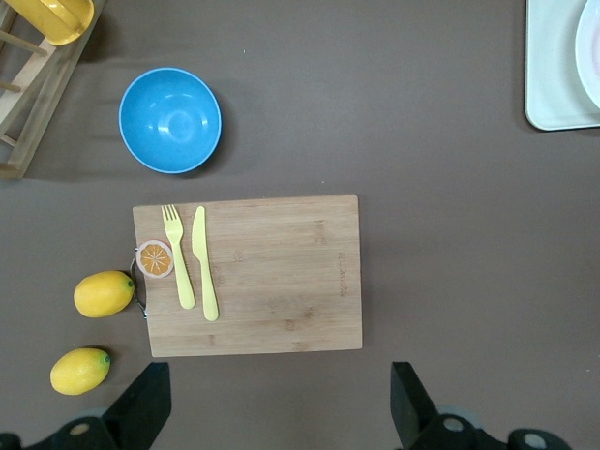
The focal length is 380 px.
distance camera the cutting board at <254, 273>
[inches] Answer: 22.1
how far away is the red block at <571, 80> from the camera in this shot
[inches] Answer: not in frame
